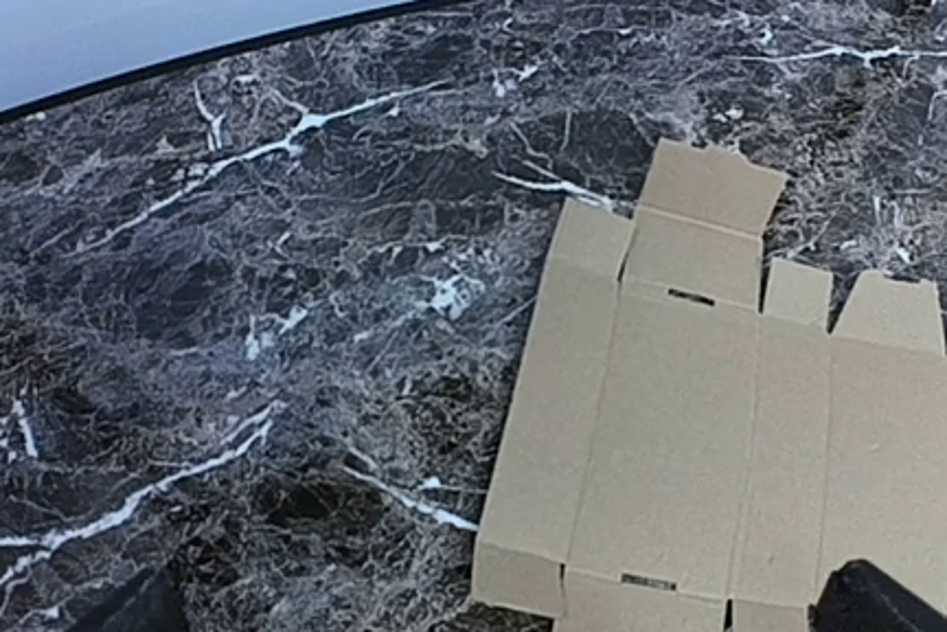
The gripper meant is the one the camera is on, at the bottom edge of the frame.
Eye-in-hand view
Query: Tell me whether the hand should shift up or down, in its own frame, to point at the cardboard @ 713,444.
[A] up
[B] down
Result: [B] down
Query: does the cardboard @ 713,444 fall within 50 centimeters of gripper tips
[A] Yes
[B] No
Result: [A] Yes
